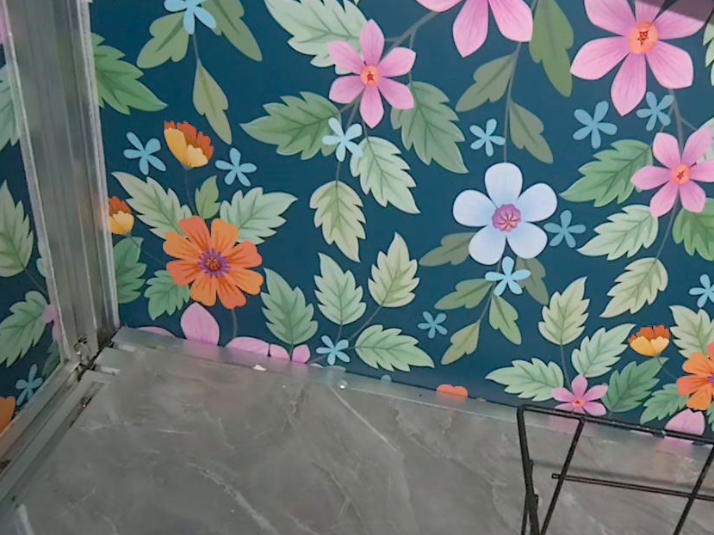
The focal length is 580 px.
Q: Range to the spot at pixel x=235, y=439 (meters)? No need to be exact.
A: About 0.50 meters from the camera.
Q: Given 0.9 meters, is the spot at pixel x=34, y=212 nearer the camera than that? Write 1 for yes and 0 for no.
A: 1
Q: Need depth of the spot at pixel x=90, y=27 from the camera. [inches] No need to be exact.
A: Depth: 19 inches.
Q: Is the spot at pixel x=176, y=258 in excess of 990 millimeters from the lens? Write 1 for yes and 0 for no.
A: 0
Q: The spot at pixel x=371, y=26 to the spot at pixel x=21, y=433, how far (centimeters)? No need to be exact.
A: Looks like 41 centimeters.
